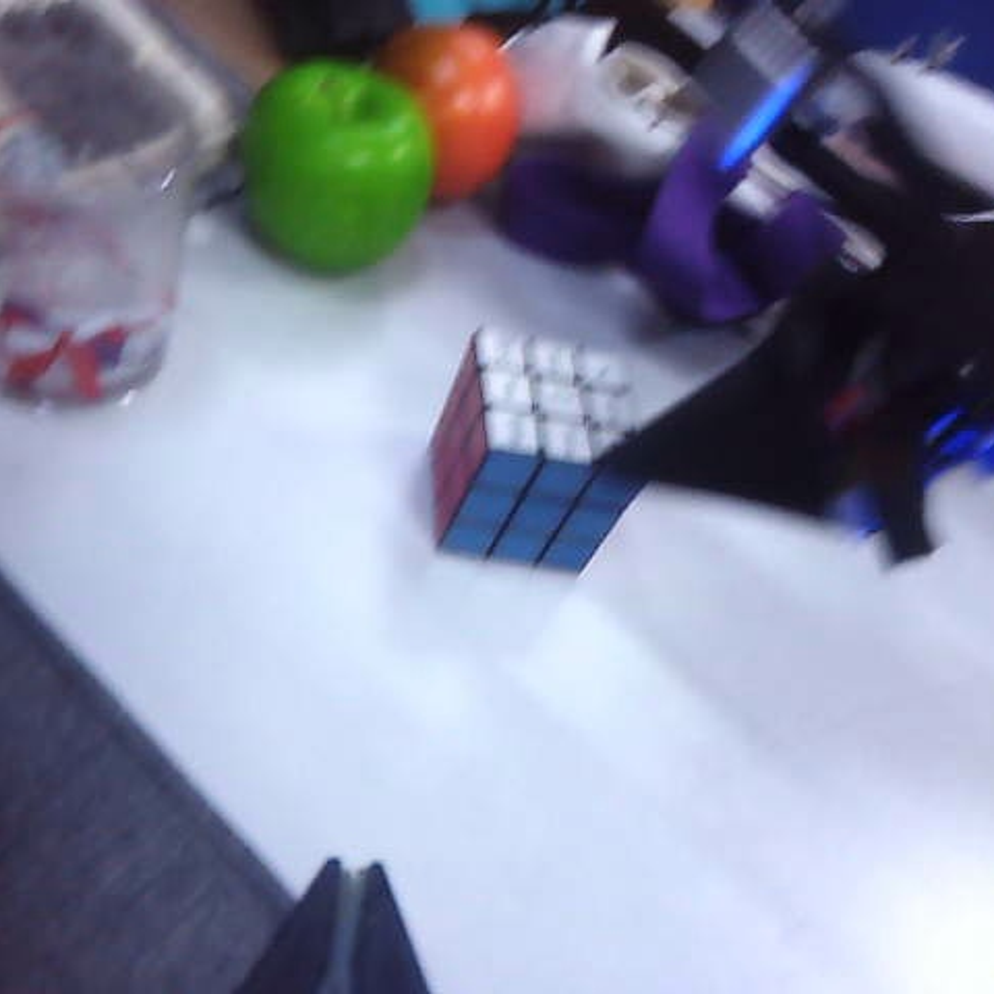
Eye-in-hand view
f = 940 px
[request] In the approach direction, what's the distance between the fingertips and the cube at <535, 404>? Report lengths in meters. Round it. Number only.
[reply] 0.21
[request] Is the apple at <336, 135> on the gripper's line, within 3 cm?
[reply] nope
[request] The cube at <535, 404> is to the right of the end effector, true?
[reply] yep
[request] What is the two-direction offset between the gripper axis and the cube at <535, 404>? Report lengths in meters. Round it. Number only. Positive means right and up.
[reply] (0.04, -0.04)
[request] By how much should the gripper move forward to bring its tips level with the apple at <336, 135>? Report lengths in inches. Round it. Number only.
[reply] 12
